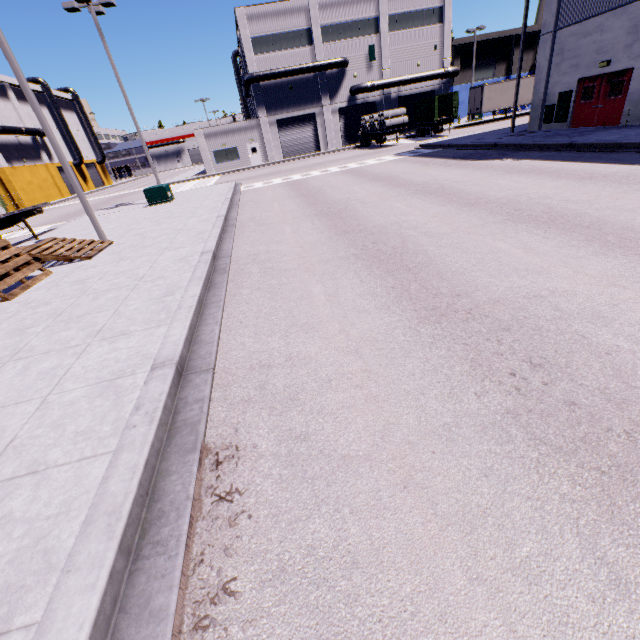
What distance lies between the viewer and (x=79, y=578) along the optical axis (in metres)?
2.06

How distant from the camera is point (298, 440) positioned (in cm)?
307

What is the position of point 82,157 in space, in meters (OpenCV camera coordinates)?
(-41.52, -28.41, 55.94)

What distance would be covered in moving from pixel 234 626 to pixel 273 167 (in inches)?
1516

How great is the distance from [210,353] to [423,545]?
3.44 metres

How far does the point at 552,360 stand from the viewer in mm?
3420

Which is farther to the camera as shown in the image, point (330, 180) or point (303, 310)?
point (330, 180)

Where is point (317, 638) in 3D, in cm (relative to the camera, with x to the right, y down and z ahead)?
(-1, 184, 185)

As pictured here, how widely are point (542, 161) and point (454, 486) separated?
15192mm

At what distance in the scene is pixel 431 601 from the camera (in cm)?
190

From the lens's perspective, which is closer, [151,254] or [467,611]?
[467,611]

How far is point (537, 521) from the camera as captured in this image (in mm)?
2166

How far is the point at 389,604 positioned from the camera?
192cm

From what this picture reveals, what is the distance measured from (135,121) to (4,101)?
143 ft

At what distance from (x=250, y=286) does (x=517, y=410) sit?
16.9ft

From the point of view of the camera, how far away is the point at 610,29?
1562 centimetres

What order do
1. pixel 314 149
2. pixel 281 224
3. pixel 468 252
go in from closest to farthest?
1. pixel 468 252
2. pixel 281 224
3. pixel 314 149

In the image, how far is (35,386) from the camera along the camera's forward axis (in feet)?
13.7

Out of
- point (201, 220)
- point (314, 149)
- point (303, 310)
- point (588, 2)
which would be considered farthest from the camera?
point (314, 149)

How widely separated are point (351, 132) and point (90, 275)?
4237 cm

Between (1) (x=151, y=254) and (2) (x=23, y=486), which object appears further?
(1) (x=151, y=254)

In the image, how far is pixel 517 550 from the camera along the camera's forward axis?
2.05 meters

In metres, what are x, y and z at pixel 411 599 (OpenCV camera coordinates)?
(0.55, 1.68, 1.93)
